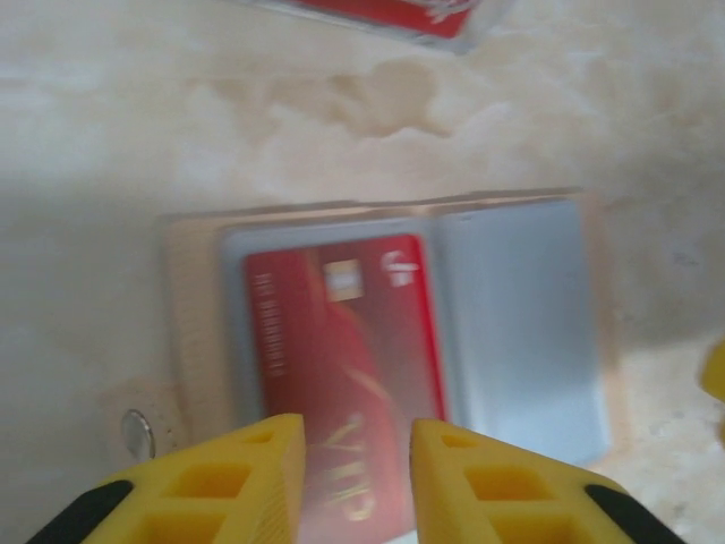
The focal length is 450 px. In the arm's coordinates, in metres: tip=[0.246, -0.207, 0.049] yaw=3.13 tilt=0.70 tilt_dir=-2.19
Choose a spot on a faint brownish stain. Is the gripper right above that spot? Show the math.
Faint brownish stain: pixel (385, 96)
Going straight down, the gripper lands at: (310, 412)
Offset right in the picture ≈ 0.026 m
Offset up in the picture ≈ 0.098 m
Picture right, in the arm's axes = (cos(yaw), sin(yaw)) = (cos(3.13), sin(3.13)) = (-1.000, 0.012)
Picture up, in the arm's axes = (-sin(yaw), cos(yaw)) = (-0.012, -1.000)
Move = offset right × picture right + offset up × picture up = 0.026 × (-1.000, 0.012) + 0.098 × (-0.012, -1.000) = (-0.027, -0.098) m
Goal = tip + move = (0.246, -0.207) + (-0.027, -0.098) = (0.219, -0.305) m
Distance to move = √((-0.027)² + (-0.098)²) = 0.102 m
Lined up (within 0.02 m)? 0.102 ≥ 0.02, so no
